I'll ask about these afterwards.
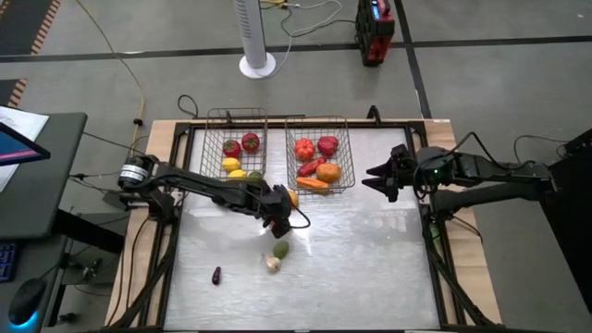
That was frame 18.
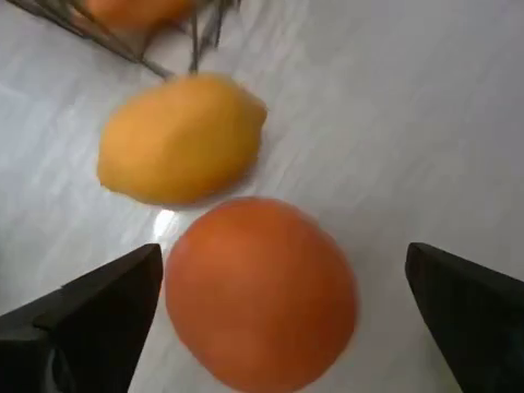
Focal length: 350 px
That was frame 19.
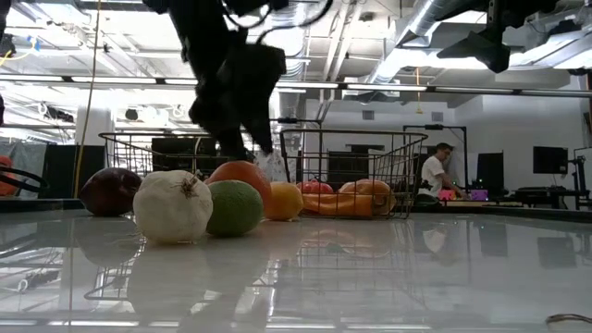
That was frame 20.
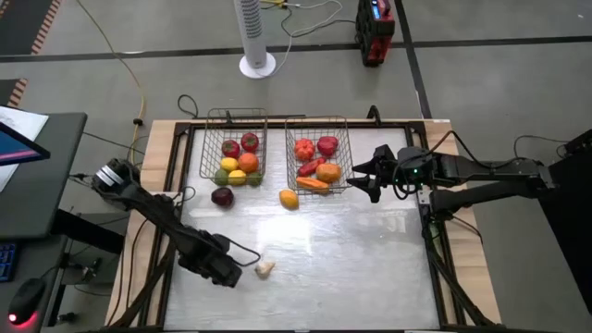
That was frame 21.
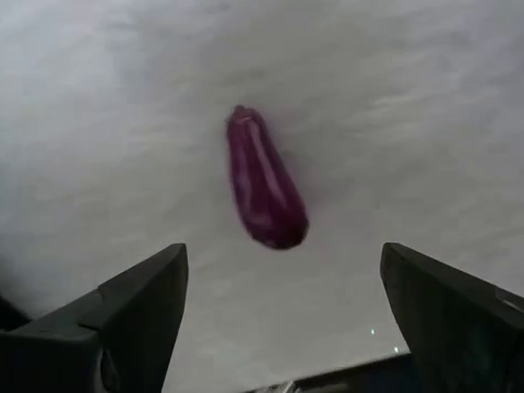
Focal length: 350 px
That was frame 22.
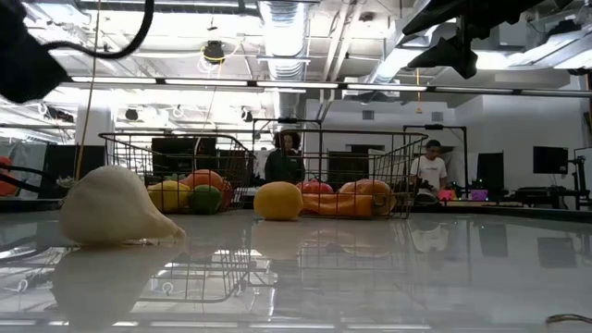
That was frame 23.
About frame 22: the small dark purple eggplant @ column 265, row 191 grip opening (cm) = 2.1
